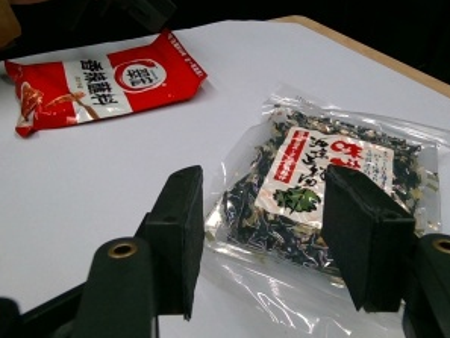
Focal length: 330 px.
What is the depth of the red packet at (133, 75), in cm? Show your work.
Actual size ~ 20.6 cm
Edges: (19, 98), (197, 63)
Size in pixels = sqrt((197 - 19)**2 + (98 - 63)**2) = 181 px
Depth = focal length * actual size / size in pixels = 330 * 20.6 / 181 = 37.6 cm
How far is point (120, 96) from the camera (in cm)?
38.6
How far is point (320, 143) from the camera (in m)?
0.311
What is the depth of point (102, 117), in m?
0.357
